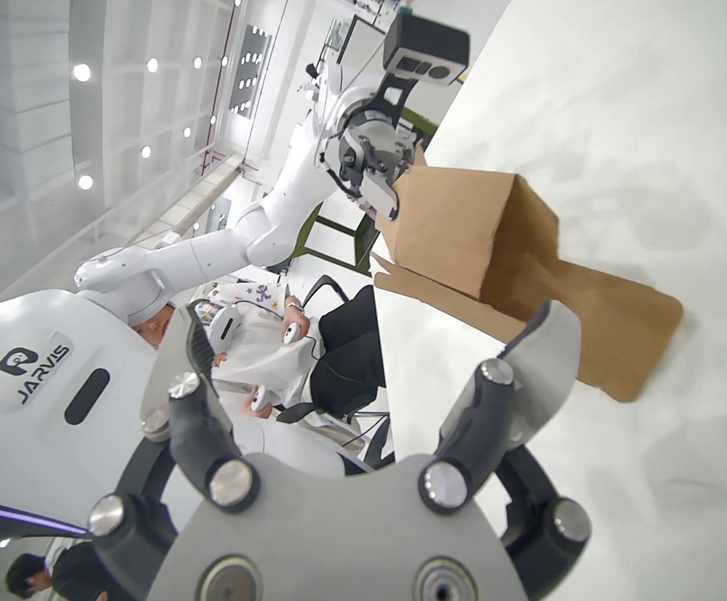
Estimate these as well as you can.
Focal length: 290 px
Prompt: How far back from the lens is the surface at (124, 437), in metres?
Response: 0.328 metres

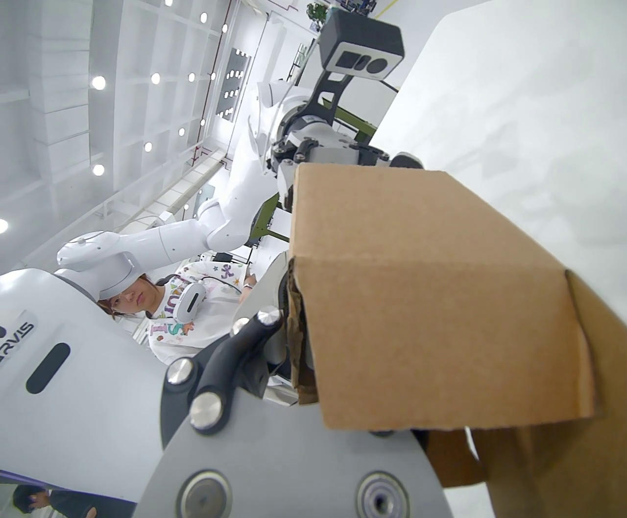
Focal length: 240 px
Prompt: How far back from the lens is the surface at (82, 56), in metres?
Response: 3.122 metres

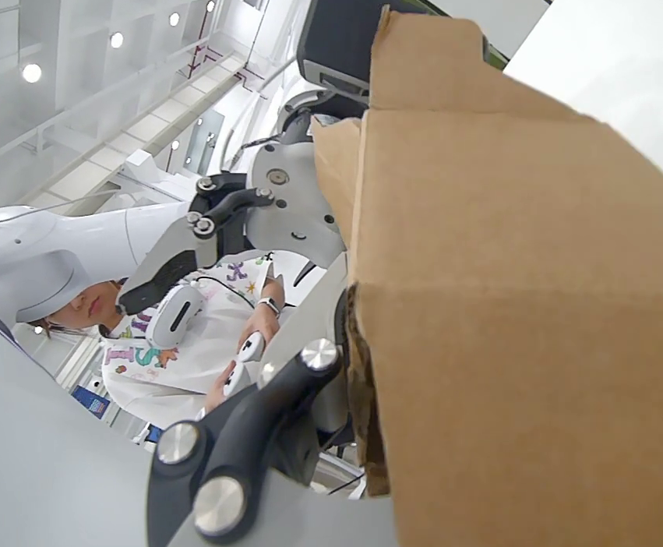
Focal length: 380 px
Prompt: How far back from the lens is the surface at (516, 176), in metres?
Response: 0.081 metres

